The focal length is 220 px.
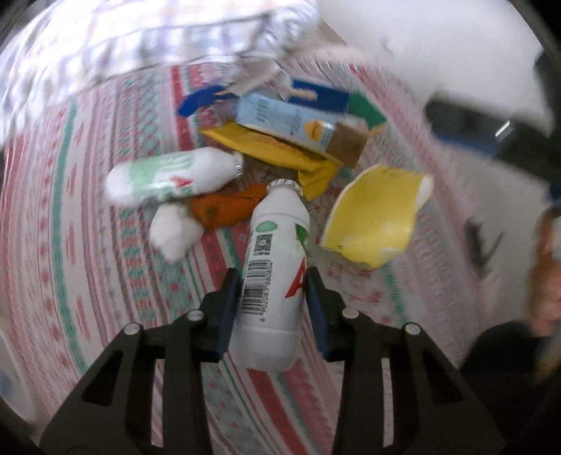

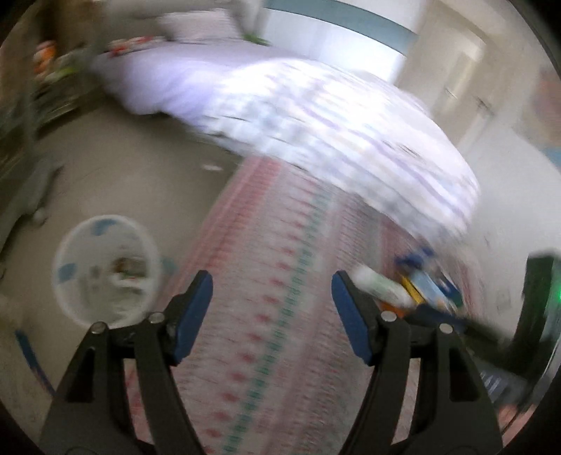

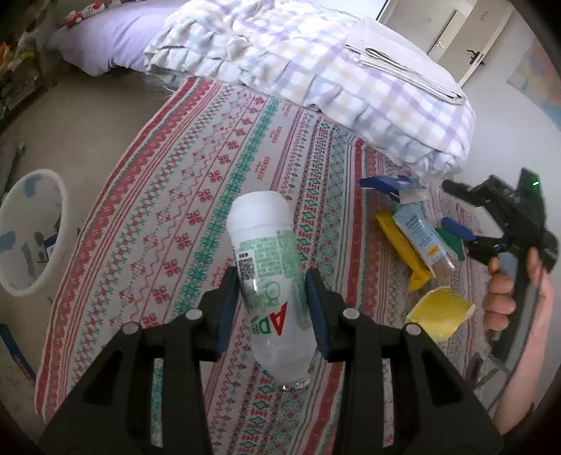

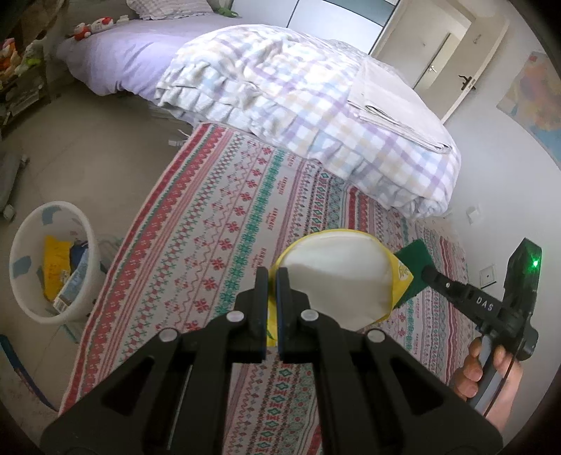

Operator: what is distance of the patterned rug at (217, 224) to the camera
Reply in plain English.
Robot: The patterned rug at (217, 224) sits 11.0 in from the camera.
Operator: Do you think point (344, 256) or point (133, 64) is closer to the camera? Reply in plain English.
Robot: Of point (344, 256) and point (133, 64), the lower depth value goes to point (344, 256).
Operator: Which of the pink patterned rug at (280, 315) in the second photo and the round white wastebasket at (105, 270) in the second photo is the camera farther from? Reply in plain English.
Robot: Of the pink patterned rug at (280, 315) in the second photo and the round white wastebasket at (105, 270) in the second photo, the one farther from the camera is the round white wastebasket.
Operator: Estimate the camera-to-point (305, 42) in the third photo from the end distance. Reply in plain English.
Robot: The z-distance from the camera to point (305, 42) in the third photo from the end is 69.2 in.
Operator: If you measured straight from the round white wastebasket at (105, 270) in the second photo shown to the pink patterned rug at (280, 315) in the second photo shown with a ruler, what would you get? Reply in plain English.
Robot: Between the round white wastebasket at (105, 270) in the second photo shown and the pink patterned rug at (280, 315) in the second photo shown, the distance is 14.1 in.
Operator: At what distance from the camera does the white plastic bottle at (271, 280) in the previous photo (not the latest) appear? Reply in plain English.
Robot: The distance between the lens and the white plastic bottle at (271, 280) in the previous photo (not the latest) is 4.0 in.
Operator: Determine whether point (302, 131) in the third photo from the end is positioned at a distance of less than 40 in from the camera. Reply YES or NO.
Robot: YES
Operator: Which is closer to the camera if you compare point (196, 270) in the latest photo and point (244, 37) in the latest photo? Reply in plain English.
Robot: Looking at point (196, 270) in the latest photo and point (244, 37) in the latest photo, the camera sits closer to point (196, 270) in the latest photo.
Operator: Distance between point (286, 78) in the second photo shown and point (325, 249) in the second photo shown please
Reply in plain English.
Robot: Taking depth into account, point (286, 78) in the second photo shown and point (325, 249) in the second photo shown are 14.9 in apart.
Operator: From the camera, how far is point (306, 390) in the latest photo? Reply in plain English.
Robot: From the lens, point (306, 390) in the latest photo is about 7.7 in away.
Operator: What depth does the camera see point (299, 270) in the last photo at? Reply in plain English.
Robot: Point (299, 270) in the last photo is at a depth of 4.8 in.
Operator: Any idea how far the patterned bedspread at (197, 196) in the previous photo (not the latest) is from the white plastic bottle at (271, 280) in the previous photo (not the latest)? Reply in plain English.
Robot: From the patterned bedspread at (197, 196) in the previous photo (not the latest) to the white plastic bottle at (271, 280) in the previous photo (not the latest) it is 6.0 in.
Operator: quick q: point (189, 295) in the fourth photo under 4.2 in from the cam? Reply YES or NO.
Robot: NO
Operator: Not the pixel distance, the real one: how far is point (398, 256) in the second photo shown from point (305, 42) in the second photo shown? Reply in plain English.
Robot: A string stretched from point (398, 256) in the second photo shown to point (305, 42) in the second photo shown would measure 97.1 in.
